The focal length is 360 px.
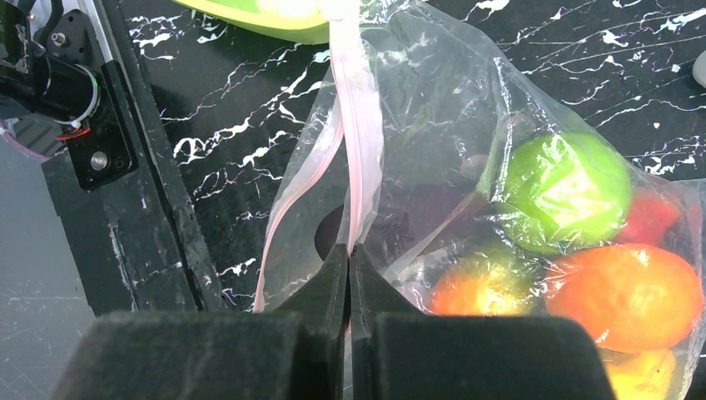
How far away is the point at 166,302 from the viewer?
370 mm

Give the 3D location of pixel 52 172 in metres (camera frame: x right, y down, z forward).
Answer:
(-0.338, -0.035, 0.401)

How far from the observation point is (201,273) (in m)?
0.367

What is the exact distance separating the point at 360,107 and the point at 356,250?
0.054 m

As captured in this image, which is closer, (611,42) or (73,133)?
(611,42)

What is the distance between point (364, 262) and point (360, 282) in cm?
1.9

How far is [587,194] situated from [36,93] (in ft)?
1.455

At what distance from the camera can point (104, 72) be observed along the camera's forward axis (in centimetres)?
38.9

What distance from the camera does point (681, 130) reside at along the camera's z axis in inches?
11.40

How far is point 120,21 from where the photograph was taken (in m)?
0.395

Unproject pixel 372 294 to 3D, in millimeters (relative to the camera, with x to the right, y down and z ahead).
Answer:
(5, 23, 90)

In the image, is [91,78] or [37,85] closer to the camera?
[37,85]

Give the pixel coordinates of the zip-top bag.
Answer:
(433, 92)

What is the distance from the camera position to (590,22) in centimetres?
30.6

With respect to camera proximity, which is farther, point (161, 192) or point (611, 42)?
point (161, 192)

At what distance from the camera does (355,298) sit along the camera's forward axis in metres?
0.089

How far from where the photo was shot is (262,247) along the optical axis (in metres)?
0.352
